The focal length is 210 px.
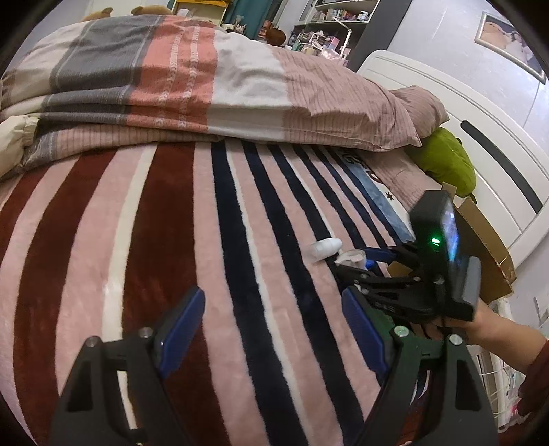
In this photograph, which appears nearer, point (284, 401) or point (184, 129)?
point (284, 401)

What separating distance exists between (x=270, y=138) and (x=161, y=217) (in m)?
0.29

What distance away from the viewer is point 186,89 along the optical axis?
296mm

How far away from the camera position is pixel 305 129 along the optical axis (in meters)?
0.43

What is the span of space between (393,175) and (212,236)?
0.55 meters

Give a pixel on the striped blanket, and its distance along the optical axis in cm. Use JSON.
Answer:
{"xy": [171, 240], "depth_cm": 21.2}

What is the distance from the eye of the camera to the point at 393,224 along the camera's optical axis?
42.4 centimetres

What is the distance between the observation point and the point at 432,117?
0.48m

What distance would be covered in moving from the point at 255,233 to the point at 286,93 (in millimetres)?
320

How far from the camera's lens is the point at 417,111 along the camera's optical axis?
469 mm

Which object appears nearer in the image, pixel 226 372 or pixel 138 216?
pixel 226 372

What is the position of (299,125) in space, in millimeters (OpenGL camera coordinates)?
(56, 234, -416)

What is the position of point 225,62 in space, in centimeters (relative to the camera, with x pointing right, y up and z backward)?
(-9.8, 34.4, -31.6)

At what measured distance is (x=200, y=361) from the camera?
0.471ft

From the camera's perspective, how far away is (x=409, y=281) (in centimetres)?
17.7

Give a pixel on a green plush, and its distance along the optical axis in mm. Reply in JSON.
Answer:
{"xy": [446, 161], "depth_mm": 527}

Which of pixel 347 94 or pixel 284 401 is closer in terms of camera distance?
pixel 284 401

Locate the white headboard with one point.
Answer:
(480, 113)

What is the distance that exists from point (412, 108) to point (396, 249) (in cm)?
54.8

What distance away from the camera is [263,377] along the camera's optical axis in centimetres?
15.2
